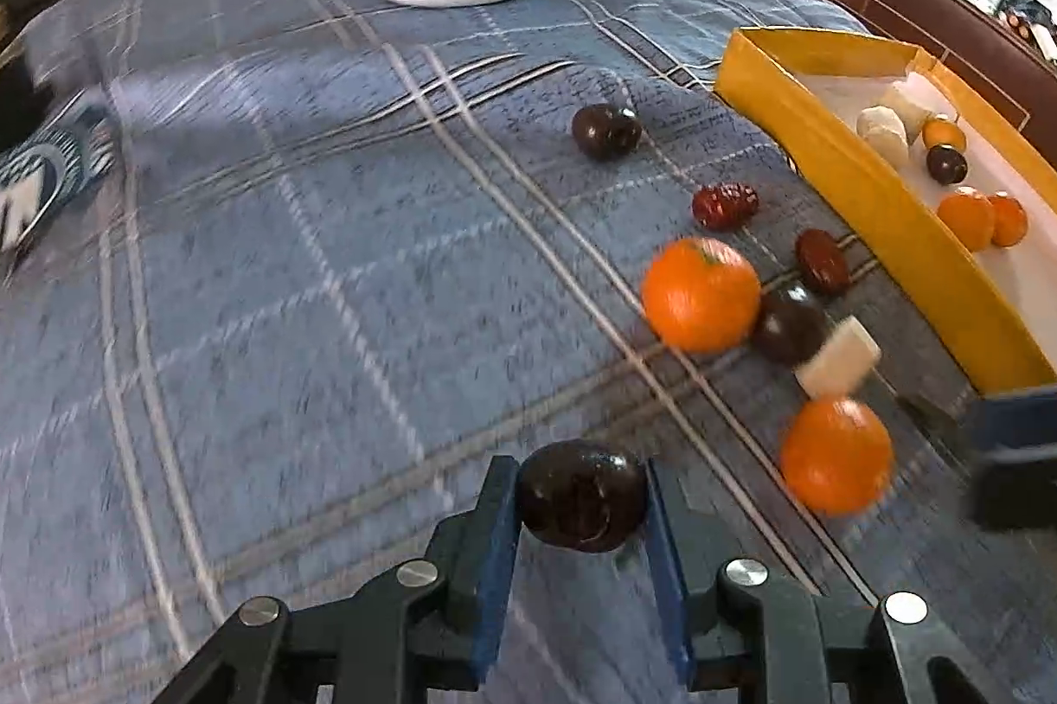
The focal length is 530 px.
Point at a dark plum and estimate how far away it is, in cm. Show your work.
Pixel: (582, 508)
Endpoints: (582, 439), (582, 552)
Size in pixels = 552 − 439 = 113 px
Actual size ≈ 2.5 cm
Depth = focal length × actual size ÷ size in pixels = 530 × 2.5 ÷ 113 = 11.7 cm
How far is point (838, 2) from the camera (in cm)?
87.8
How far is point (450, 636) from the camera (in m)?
0.070
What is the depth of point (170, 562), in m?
0.101
